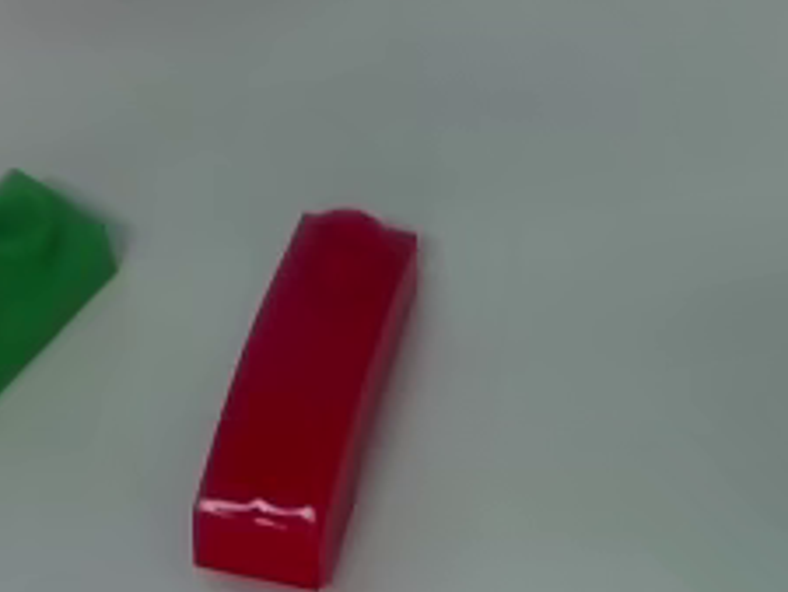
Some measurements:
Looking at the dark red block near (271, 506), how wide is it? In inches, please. 0.7
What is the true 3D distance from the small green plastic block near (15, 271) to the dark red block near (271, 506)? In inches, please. 1.9
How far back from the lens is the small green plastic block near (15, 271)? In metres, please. 0.263
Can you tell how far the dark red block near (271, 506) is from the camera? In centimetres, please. 24.3
